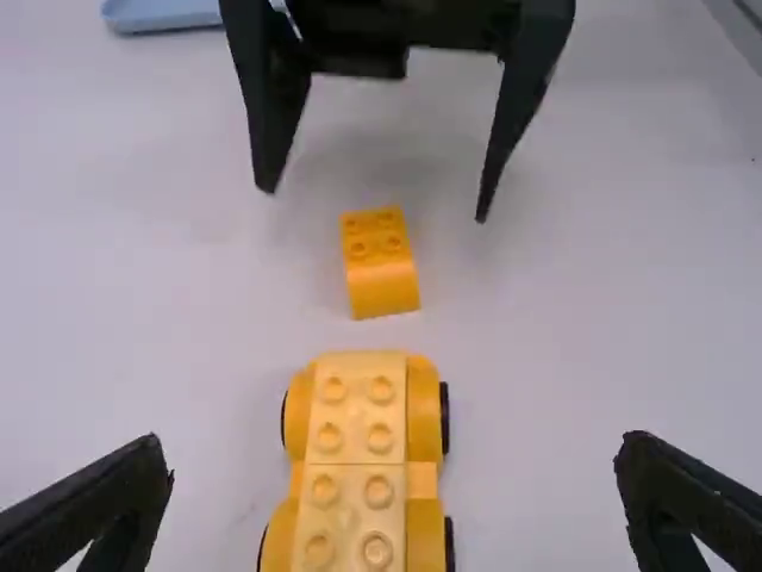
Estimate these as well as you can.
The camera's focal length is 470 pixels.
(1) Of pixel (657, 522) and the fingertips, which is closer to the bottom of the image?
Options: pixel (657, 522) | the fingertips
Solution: pixel (657, 522)
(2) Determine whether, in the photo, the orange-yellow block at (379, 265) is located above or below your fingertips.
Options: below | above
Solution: above
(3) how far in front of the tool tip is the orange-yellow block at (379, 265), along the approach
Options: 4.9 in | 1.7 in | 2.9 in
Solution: 4.9 in
